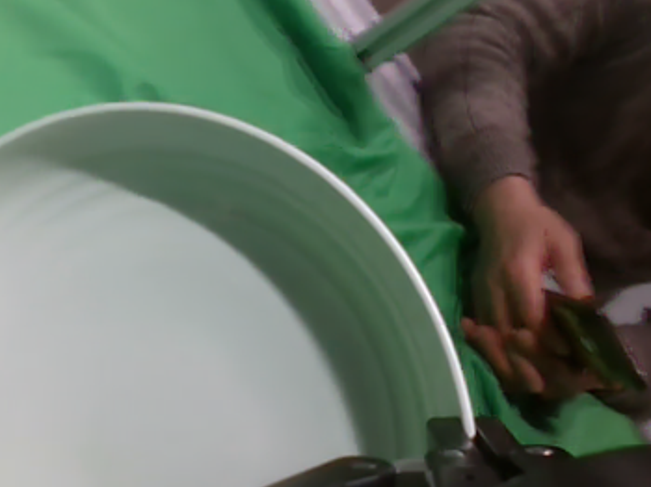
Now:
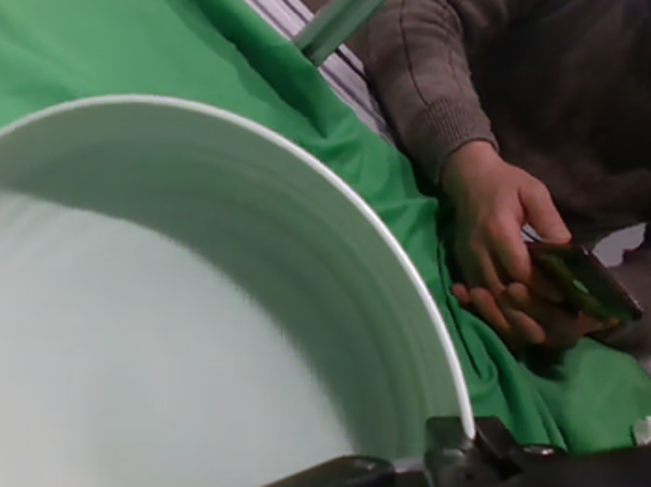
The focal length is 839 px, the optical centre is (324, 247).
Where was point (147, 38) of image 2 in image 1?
[201, 17]
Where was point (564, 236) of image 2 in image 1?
[583, 290]
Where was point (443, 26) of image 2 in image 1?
[507, 52]
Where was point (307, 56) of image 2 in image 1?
[362, 61]
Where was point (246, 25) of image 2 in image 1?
[304, 19]
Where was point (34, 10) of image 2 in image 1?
out of view
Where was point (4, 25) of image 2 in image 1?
out of view
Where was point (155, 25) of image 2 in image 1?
[212, 5]
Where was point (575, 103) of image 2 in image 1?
[626, 150]
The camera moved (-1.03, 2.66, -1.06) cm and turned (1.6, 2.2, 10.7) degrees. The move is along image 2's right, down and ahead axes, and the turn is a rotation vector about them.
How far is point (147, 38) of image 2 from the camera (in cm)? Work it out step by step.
In image 1: (201, 17)
Lens distortion: small
Corrected for the turn = (201, 17) rotated by (-1.6, -2.2, -10.7) degrees = (130, 70)
Shift in y = 70 - 38 = 32 px
Pixels from centre = 70 - 247 = -177 px
Depth = (focal length · move down - pixels from centre · move ahead) / shift = (839 · 2.66 - (-177) · (-1.06)) / 32 = (2231.74 - 187.62) / 32 = 2044.12 / 32 = 63.9 cm
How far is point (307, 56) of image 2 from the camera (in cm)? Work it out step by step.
In image 1: (362, 61)
Lens distortion: small
Corrected for the turn = (362, 61) rotated by (-1.6, -2.2, -10.7) degrees = (297, 85)
Shift in y = 85 - 56 = 29 px
Pixels from centre = 85 - 247 = -162 px
Depth = (focal length · move down - pixels from centre · move ahead) / shift = (839 · 2.66 - (-162) · (-1.06)) / 29 = (2231.74 - 171.72) / 29 = 2060.02 / 29 = 71.0 cm
